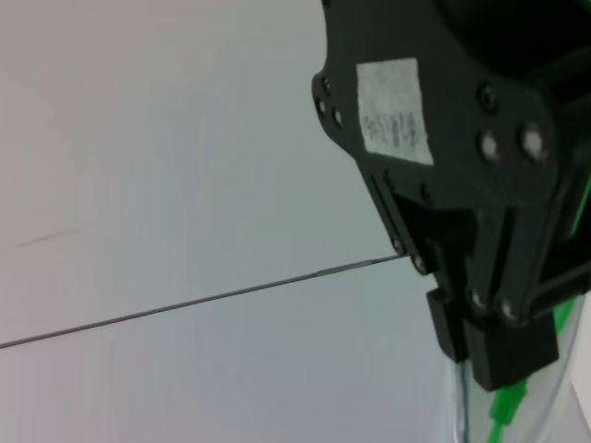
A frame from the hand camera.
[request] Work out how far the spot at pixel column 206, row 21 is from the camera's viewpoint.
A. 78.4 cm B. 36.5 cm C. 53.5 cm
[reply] C
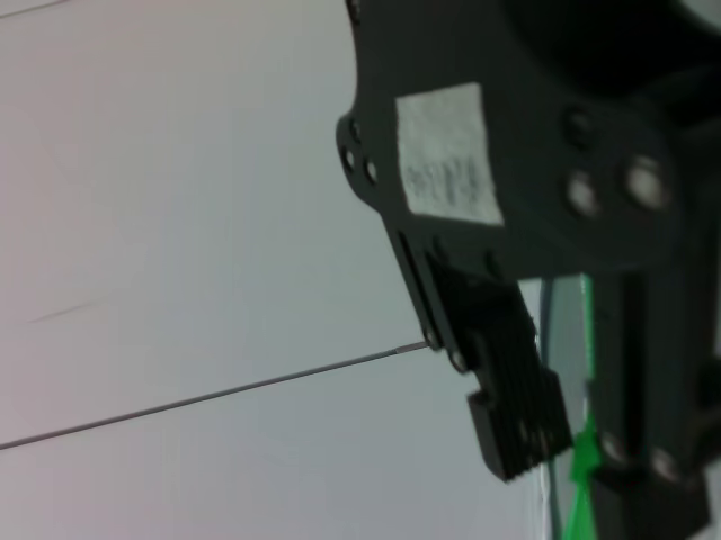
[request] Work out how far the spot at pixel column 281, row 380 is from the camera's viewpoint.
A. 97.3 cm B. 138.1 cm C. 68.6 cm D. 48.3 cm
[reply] D
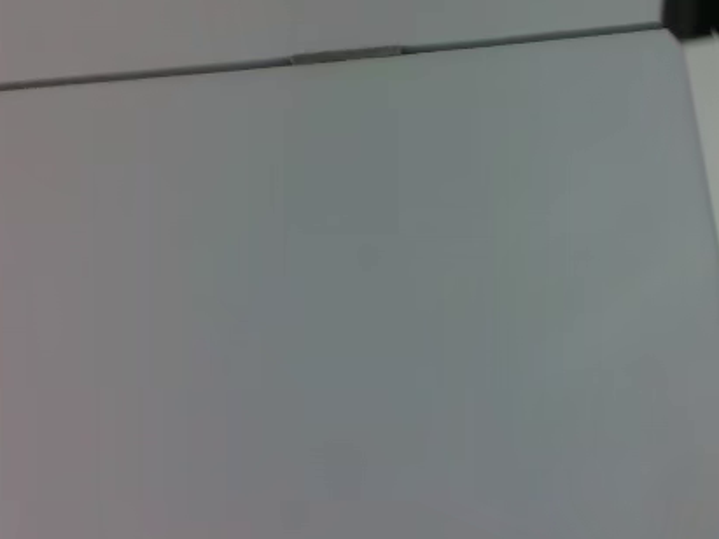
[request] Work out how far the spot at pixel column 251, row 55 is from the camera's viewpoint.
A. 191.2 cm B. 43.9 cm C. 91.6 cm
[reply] B
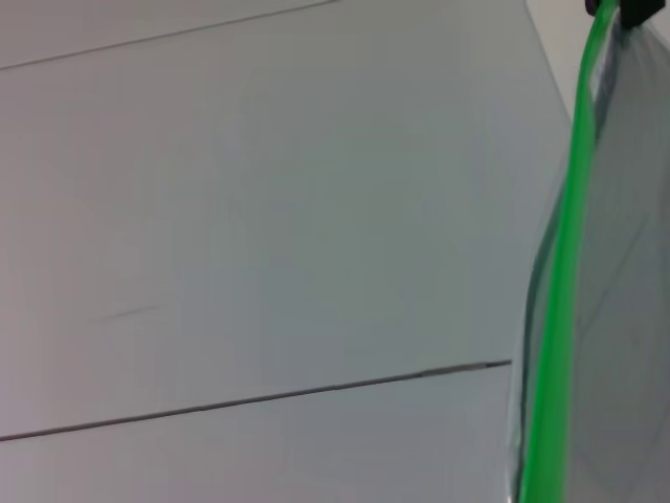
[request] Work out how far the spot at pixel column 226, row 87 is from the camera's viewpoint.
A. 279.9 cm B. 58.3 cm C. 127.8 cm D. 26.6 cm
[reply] B
